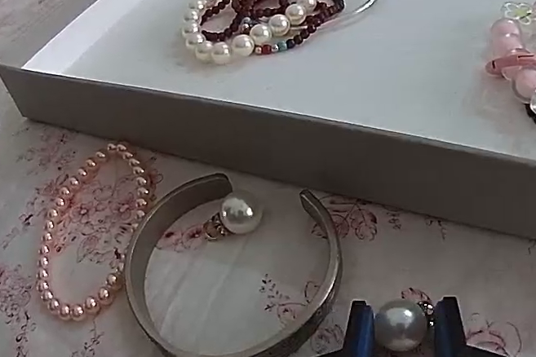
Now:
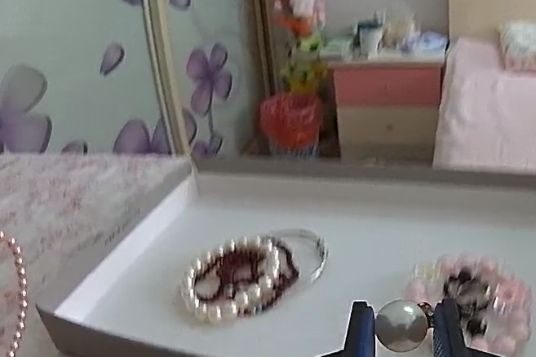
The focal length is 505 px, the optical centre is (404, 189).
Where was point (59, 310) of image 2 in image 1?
[29, 63]
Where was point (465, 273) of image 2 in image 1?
out of view
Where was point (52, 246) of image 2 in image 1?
[49, 6]
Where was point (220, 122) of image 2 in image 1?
out of view
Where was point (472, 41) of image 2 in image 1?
out of view
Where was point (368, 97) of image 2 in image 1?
out of view
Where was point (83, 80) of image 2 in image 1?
out of view
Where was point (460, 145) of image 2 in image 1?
out of view
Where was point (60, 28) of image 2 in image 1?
out of view
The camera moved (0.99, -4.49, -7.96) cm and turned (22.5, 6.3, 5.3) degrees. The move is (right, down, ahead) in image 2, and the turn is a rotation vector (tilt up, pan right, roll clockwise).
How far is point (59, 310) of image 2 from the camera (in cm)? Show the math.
In image 1: (29, 63)
Lens distortion: too large to triangulate
Depth: about 25.1 cm
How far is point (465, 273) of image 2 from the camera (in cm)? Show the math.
In image 1: out of view, so can't triangulate
Depth: about 30.0 cm
